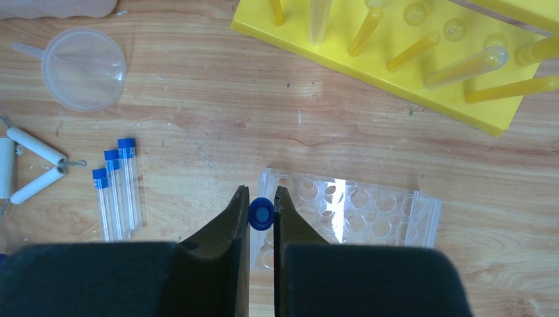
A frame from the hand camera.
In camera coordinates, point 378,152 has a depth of 236 mm.
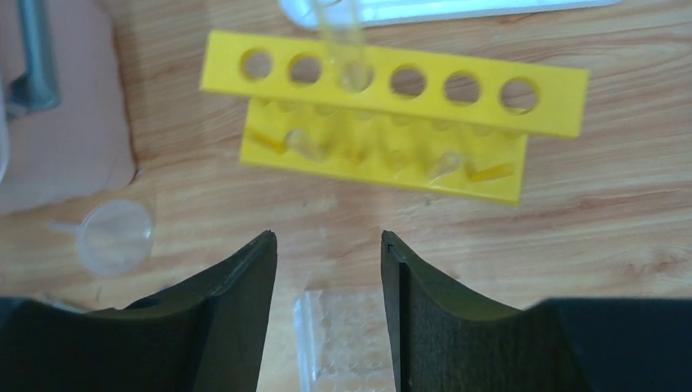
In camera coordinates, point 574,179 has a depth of 278 mm.
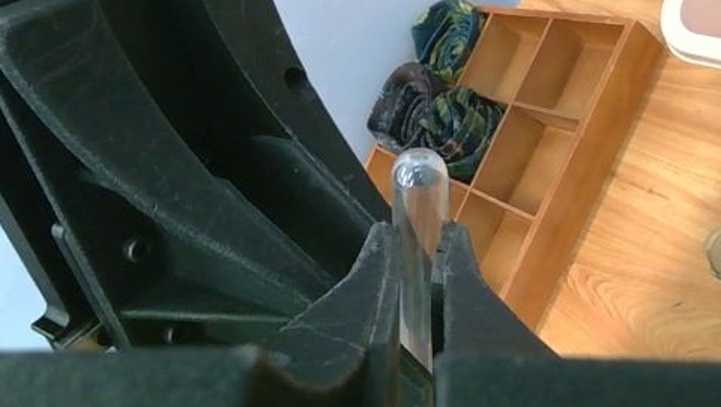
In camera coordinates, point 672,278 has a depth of 424 mm.
